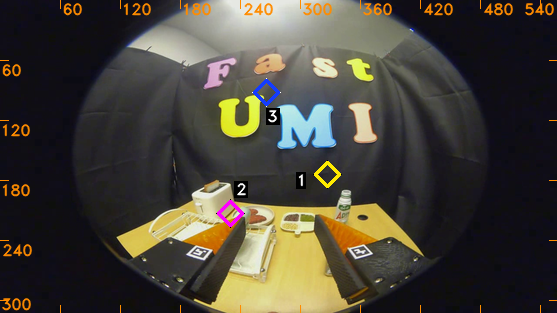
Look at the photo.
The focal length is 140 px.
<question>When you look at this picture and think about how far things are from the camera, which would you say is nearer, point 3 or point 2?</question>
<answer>point 2</answer>
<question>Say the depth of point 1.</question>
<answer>833mm</answer>
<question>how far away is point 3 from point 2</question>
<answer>863mm</answer>
